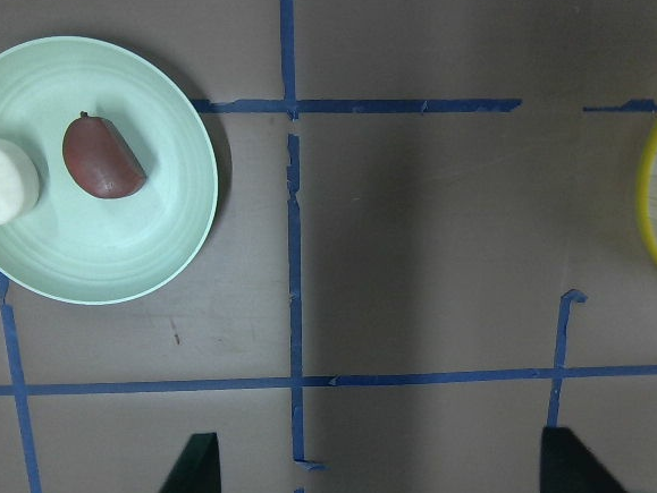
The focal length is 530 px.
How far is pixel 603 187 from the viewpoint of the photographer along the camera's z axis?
0.446m

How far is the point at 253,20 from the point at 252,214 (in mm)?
149

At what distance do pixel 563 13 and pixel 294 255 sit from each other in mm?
288

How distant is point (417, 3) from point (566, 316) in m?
0.297

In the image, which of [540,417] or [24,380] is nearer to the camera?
[24,380]

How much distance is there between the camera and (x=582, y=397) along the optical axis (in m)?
0.491

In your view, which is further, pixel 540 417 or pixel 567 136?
pixel 540 417

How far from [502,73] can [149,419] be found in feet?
1.397

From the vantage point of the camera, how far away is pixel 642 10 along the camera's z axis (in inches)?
16.31

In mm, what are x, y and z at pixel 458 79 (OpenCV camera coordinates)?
(104, -133, 421)

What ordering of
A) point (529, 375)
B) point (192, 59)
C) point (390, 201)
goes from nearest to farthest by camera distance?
point (192, 59) < point (390, 201) < point (529, 375)

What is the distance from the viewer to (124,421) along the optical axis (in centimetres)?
47.5

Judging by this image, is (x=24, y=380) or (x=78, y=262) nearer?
(x=78, y=262)

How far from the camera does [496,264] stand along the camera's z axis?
0.457 metres

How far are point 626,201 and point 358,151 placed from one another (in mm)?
236

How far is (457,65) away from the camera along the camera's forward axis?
418 millimetres

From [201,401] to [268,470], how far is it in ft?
0.309

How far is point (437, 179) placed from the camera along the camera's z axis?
1.438 feet

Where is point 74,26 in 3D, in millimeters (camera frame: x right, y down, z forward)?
(-191, -165, 400)

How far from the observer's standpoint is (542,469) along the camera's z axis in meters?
0.144

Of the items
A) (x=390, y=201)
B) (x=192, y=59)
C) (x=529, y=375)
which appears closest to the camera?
(x=192, y=59)

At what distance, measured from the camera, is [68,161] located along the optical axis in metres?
0.379

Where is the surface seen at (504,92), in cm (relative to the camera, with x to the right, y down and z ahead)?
(14.2, -12.4, 42.4)
